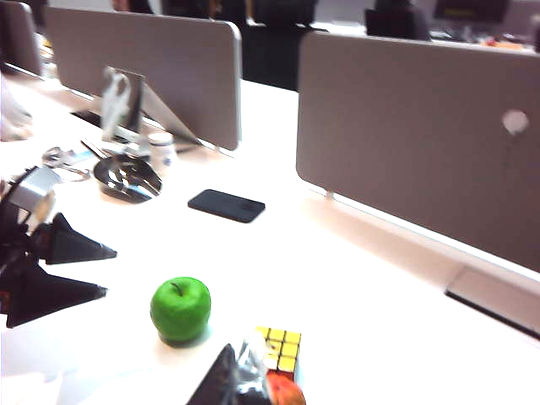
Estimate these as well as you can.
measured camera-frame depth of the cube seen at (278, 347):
44 cm
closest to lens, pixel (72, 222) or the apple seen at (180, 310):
the apple seen at (180, 310)
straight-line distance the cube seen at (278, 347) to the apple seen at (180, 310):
13 cm
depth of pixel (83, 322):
54 cm
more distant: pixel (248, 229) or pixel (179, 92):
pixel (179, 92)
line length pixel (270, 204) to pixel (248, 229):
11 cm
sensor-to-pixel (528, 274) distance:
64 cm
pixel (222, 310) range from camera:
57 cm
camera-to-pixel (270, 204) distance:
84 cm
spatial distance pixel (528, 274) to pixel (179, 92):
94 cm
